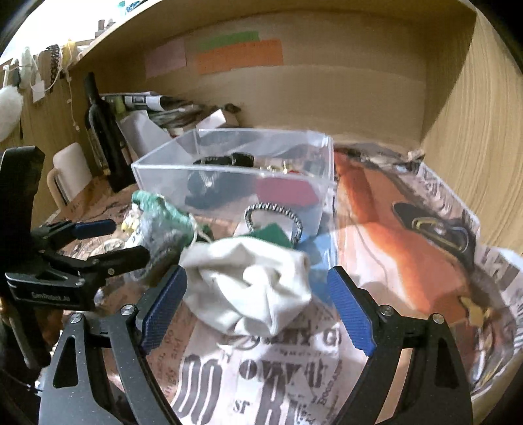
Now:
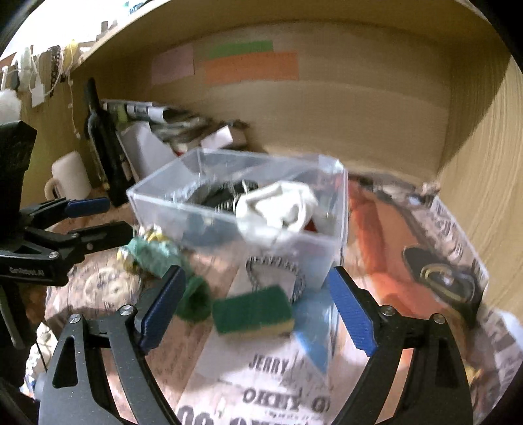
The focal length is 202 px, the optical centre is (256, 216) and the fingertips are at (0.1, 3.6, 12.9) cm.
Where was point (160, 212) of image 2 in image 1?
[163, 182]
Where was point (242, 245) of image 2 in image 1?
[241, 203]
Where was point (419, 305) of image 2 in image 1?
[413, 246]
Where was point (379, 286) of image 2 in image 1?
[372, 231]
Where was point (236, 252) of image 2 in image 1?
[235, 212]
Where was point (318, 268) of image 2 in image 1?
[313, 216]
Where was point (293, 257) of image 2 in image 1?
[288, 204]
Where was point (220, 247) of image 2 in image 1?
[221, 209]
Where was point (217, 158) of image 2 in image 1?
[211, 139]
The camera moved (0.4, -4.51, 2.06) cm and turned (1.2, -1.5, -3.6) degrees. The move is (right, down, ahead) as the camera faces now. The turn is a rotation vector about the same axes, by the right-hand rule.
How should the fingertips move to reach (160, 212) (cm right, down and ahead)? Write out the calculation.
In image 1: (163, 182)
Lens distortion: too large to triangulate
Depth by eye ~ 21.6 cm
Right of the camera ~ -11.1 cm
Down from the camera ~ -0.6 cm
Offset = (right, down, depth) - fingertips = (-11.1, -0.6, 21.6) - (0.1, 3.6, 12.9) = (-11.2, -4.2, 8.7) cm
Between the fingers? no
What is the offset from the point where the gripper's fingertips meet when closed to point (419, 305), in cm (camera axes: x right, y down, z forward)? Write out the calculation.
In image 1: (413, 246)
Lens distortion: too large to triangulate
Depth by eye ~ 14.6 cm
Right of the camera ~ 17.3 cm
Down from the camera ~ 9.4 cm
Offset = (right, down, depth) - fingertips = (17.3, 9.4, 14.6) - (0.1, 3.6, 12.9) = (17.2, 5.8, 1.7) cm
Between the fingers? no
